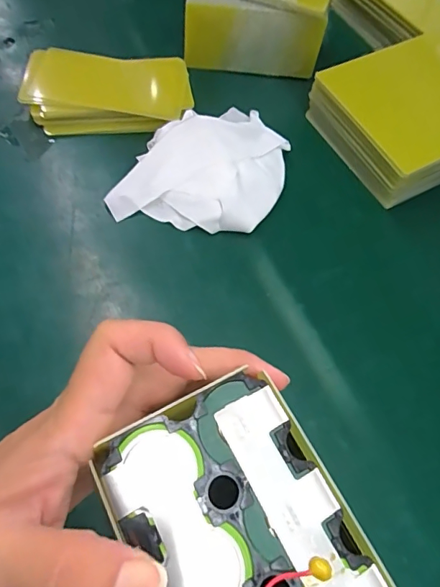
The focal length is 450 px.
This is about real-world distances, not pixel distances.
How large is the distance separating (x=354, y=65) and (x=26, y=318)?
1.189 ft

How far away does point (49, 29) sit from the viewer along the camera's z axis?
0.473 m

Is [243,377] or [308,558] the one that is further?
[243,377]

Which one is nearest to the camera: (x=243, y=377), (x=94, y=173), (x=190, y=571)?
(x=190, y=571)

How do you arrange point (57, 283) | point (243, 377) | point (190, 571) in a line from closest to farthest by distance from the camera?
point (190, 571)
point (243, 377)
point (57, 283)

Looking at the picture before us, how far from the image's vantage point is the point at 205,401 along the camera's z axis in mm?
176

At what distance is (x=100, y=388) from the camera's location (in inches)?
6.57

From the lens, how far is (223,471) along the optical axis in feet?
0.546

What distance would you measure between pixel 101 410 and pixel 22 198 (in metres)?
0.268

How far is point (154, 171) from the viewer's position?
38.3 centimetres

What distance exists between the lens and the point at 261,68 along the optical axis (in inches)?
18.39

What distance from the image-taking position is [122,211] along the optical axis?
1.237 feet

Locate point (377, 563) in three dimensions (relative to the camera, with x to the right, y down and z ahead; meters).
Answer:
(0.054, 0.092, 0.158)

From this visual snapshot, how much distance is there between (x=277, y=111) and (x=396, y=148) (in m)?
0.125

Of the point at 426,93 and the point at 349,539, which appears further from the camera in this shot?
the point at 426,93

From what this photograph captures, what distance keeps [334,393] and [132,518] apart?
8.05 inches

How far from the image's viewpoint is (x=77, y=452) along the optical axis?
0.163m

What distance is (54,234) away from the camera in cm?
36.5

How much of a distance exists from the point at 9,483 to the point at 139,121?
0.346 metres

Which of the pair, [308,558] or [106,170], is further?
[106,170]

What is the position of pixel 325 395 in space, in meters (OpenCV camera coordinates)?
(0.075, 0.072, 0.326)

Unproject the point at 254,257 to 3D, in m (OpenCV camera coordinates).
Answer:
(0.029, -0.030, 0.369)

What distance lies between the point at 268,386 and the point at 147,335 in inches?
2.04
